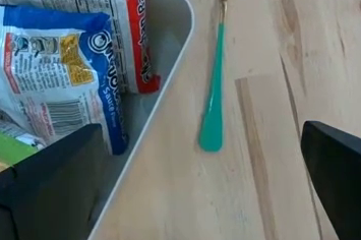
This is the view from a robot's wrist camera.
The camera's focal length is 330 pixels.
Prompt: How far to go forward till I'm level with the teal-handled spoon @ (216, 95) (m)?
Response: Around 0.170 metres to go.

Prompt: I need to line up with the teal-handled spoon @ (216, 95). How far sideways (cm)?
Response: 2.1 centimetres right, approximately.

